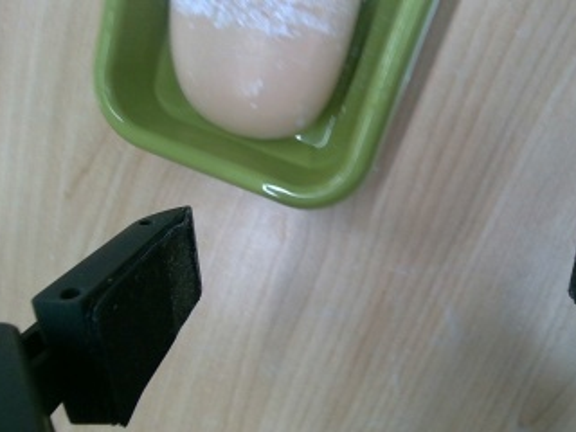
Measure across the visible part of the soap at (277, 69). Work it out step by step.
Physical span: about 5.1 cm
Edges: (175, 69), (341, 69)
Span in the image = 341 - 175 = 166 px
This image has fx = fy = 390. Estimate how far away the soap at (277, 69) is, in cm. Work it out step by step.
Depth = focal length * physical span / span in the image = 390 * 5.1 / 166 = 12.0 cm
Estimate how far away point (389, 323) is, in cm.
16.7
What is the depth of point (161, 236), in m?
0.080
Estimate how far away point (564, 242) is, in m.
0.149
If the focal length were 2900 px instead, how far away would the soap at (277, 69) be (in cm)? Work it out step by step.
Depth = focal length * physical span / span in the image = 2900 * 5.1 / 166 = 89.1 cm
